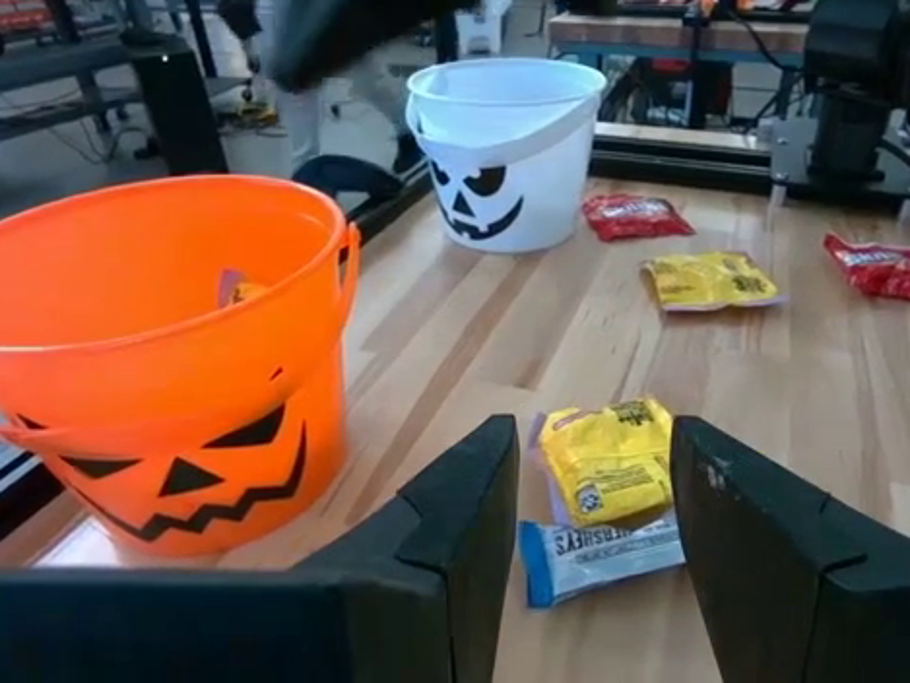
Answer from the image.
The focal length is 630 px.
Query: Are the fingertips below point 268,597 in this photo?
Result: no
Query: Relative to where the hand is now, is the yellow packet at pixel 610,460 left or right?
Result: right
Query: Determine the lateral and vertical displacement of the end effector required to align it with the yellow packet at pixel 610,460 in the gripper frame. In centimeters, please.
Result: right by 1.8, down by 8.6
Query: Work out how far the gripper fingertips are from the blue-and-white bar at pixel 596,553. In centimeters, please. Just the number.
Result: 14.3
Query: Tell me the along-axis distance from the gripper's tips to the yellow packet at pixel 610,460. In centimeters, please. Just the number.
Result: 14.0
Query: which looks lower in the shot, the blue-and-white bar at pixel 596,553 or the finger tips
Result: the blue-and-white bar at pixel 596,553
